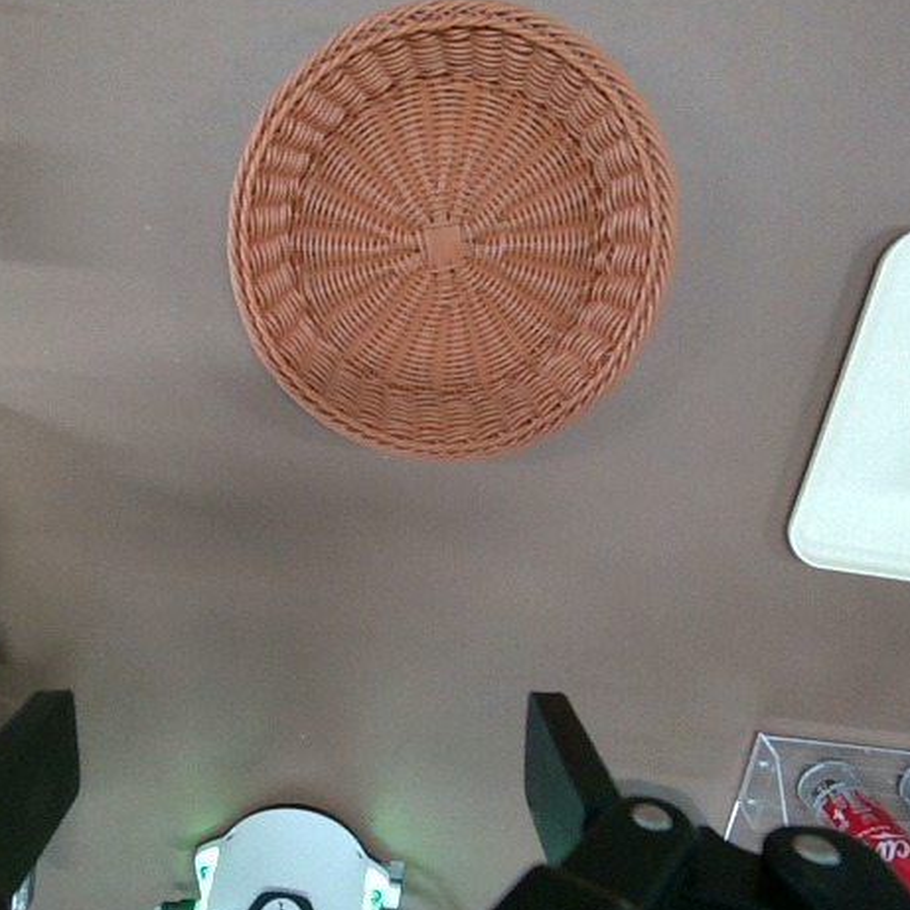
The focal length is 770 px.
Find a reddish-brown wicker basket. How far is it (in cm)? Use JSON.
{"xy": [453, 226], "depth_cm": 53.8}
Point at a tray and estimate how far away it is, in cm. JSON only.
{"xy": [893, 506], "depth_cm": 59.4}
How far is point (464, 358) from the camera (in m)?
0.567
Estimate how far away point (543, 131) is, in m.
0.514
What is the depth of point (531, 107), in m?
0.509
